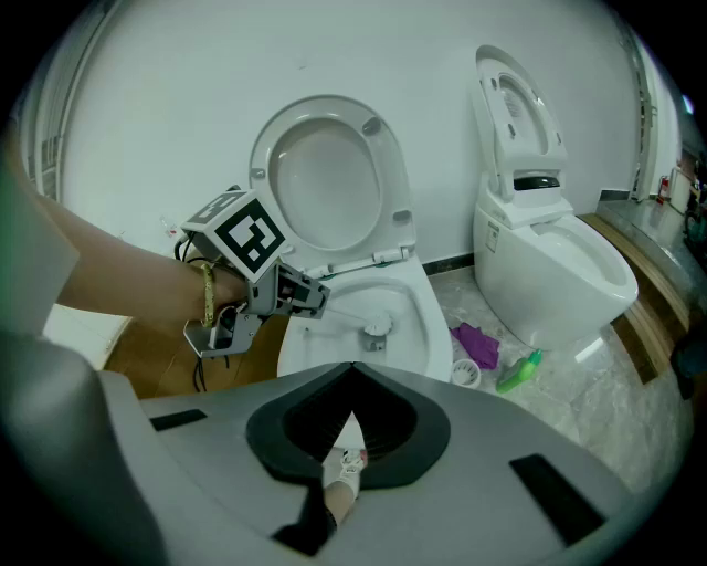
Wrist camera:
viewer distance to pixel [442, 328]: 274 mm
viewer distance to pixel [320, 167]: 319 mm
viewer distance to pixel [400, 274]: 412 mm
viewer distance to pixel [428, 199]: 626 mm
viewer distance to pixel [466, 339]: 555 mm
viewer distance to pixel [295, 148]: 294 mm
